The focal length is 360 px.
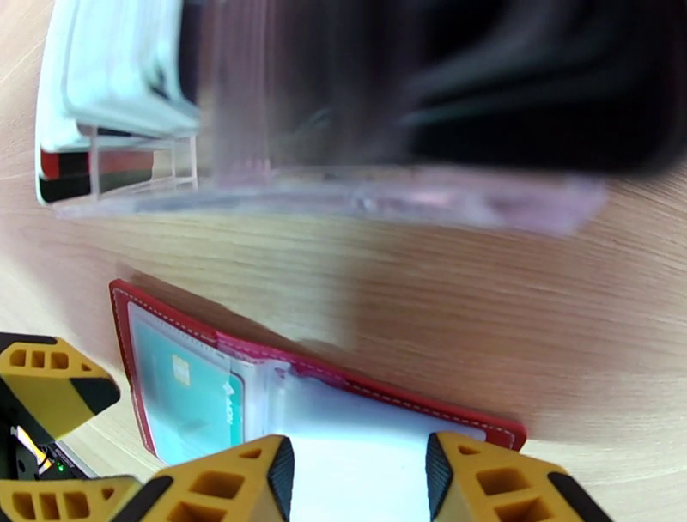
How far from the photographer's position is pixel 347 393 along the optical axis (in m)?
0.101

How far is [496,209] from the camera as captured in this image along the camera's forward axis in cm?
7.9

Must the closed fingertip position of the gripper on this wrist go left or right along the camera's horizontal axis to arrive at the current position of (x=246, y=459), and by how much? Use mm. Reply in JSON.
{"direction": "left", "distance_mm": 28}

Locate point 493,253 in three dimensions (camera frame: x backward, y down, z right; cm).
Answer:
(-8.2, -0.4, 3.3)

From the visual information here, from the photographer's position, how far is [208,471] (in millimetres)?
66

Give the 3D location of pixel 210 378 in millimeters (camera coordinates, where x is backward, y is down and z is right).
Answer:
(-110, 36, -48)

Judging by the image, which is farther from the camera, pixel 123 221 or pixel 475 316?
pixel 123 221

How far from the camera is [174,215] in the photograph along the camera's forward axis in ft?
0.350

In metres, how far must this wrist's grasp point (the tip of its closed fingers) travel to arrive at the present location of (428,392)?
0.024

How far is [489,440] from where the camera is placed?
0.093 metres

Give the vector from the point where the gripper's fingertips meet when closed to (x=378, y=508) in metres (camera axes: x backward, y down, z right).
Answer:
(-0.018, 0.036, 0.006)

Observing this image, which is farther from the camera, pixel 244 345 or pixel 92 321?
pixel 92 321

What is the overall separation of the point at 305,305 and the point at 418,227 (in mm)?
38

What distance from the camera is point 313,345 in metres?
0.104

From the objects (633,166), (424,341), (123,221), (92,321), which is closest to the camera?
(633,166)

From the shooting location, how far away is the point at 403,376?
98 millimetres

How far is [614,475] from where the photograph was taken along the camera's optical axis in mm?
87

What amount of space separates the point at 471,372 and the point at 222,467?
0.223 ft

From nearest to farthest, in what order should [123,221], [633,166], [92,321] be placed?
[633,166]
[123,221]
[92,321]

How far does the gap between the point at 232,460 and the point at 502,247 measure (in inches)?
3.19

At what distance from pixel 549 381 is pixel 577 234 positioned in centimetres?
4.1

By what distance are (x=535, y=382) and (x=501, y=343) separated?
0.017m

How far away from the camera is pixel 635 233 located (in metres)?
0.069

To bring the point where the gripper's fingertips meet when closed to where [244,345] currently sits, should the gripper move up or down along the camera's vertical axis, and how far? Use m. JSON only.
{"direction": "up", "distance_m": 0.025}

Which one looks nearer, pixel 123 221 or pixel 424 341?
pixel 424 341

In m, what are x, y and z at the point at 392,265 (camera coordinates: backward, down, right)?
(-0.090, -0.001, 0.009)

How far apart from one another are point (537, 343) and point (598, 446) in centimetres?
5.1
